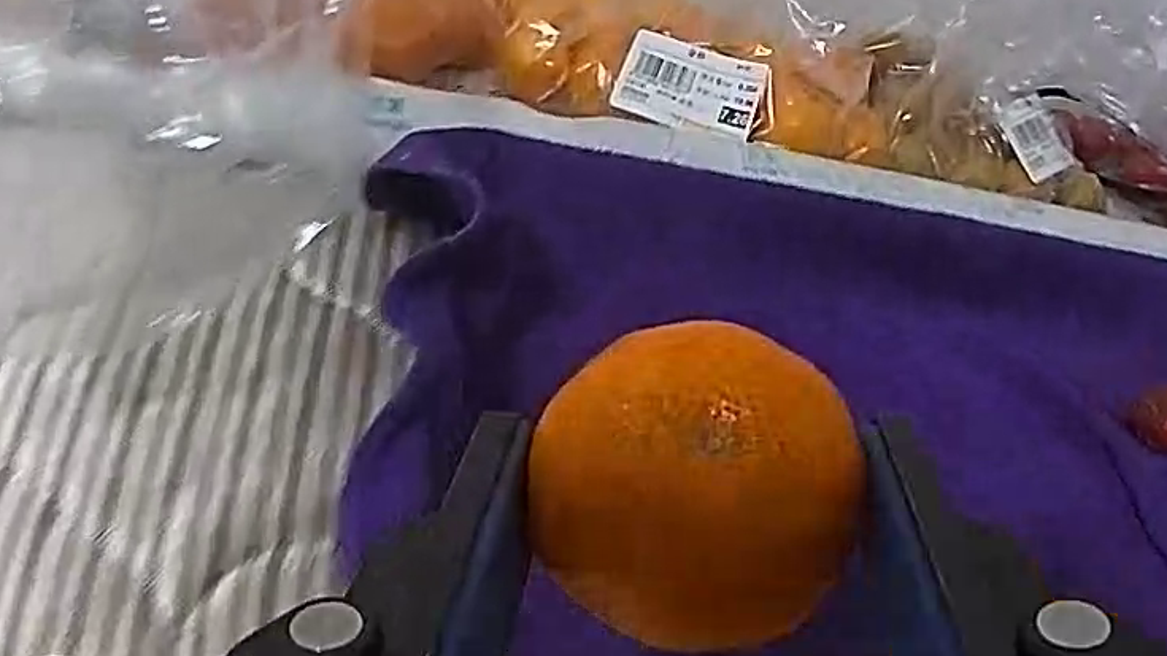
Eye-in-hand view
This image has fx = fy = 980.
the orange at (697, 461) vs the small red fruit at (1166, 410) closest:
The orange
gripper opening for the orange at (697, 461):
0.039 m
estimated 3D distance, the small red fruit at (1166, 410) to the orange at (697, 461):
0.271 m
